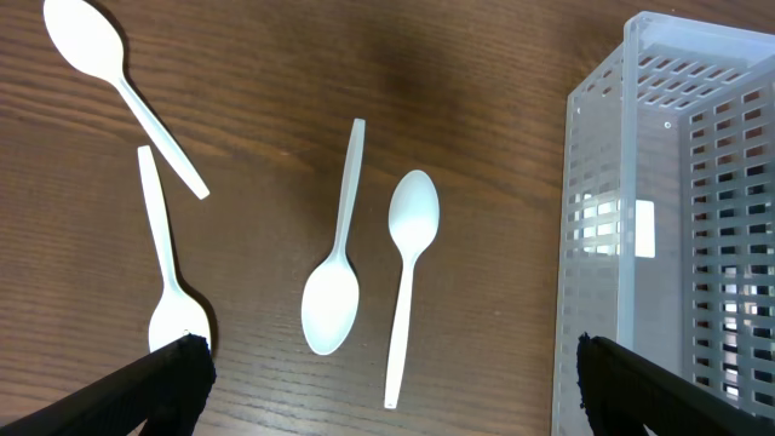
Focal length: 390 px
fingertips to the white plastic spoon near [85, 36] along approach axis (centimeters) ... 23
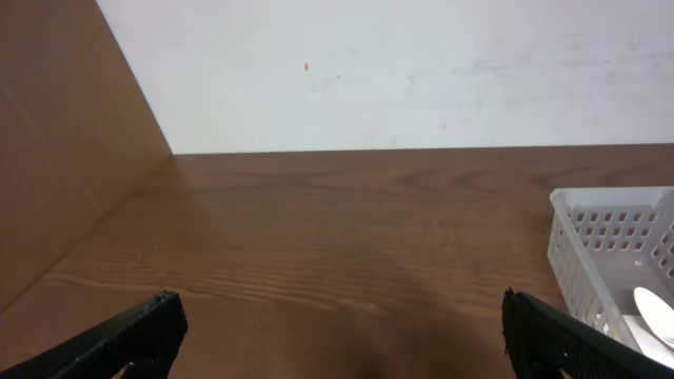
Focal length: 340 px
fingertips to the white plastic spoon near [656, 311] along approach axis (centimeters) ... 17
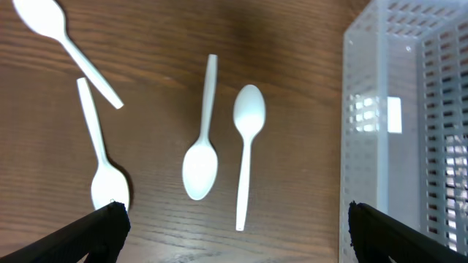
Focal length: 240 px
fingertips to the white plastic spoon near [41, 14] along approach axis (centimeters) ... 23
